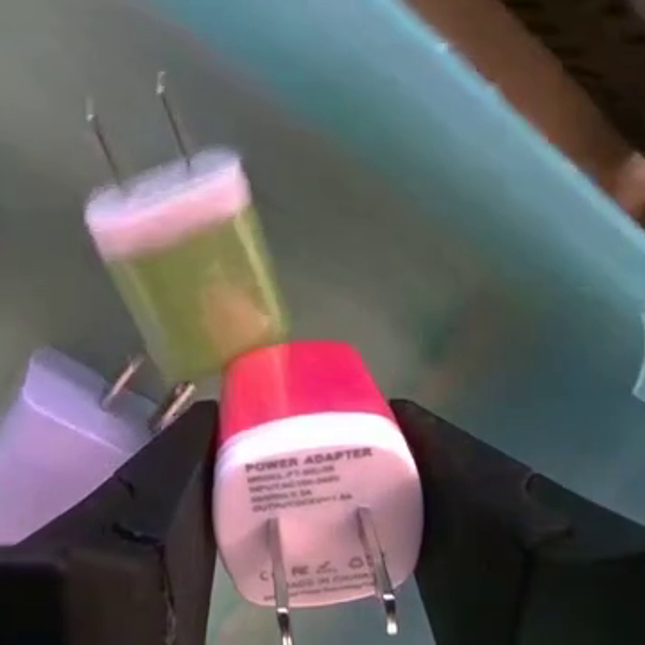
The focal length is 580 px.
* **the pink power adapter at column 305, row 470 width (mm):** 29
* **camera depth of the pink power adapter at column 305, row 470 (mm):** 79
* **camera depth of the pale green adapter at column 185, row 269 (mm):** 96
* **the pink power adapter at column 305, row 470 longest dimension (mm):** 42
* **the prongs z distance from camera (mm):** 81
